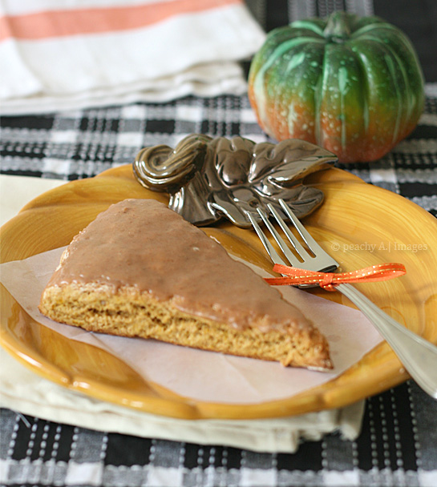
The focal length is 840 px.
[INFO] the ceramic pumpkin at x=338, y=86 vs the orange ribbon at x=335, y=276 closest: orange ribbon
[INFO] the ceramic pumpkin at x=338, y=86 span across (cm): 9.4
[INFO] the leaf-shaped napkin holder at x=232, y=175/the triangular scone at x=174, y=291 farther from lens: leaf-shaped napkin holder
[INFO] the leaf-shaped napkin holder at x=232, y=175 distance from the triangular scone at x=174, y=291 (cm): 9.3
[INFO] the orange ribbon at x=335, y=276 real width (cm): 0.7
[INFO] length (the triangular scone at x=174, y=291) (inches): 4.4
